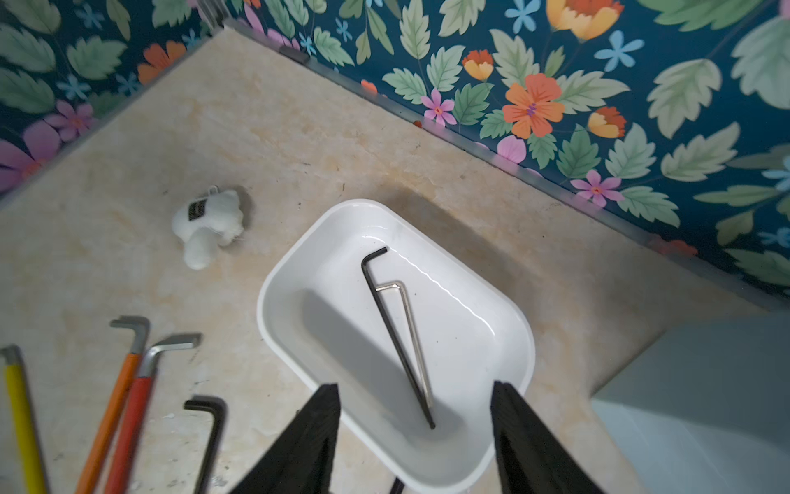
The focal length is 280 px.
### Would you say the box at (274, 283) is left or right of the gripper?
Left.

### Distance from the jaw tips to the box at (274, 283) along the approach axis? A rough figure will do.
16 centimeters.

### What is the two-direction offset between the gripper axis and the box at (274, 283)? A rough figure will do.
The gripper should go 12 centimeters left and 6 centimeters down.

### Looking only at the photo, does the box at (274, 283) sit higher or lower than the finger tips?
The box at (274, 283) is higher in the photo.

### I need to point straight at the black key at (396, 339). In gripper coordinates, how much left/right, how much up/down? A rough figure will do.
1 centimeter to the left / 13 centimeters down.

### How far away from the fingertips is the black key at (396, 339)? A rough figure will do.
20 centimeters.

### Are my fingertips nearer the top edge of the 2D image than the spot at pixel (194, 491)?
Yes.

